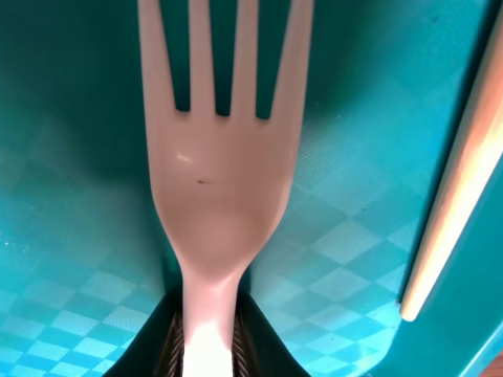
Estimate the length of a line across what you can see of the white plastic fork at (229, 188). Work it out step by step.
True size ≈ 2.7 cm
Edge pixels: (151, 188), (289, 188)
Apparent size = 289 - 151 = 138 px
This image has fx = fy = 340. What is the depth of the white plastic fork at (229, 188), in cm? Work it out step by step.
Depth = focal length × true size / apparent size = 340 × 2.7 / 138 = 6.7 cm
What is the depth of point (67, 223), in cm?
7.8
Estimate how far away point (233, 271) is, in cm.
7.7
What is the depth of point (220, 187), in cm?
6.5
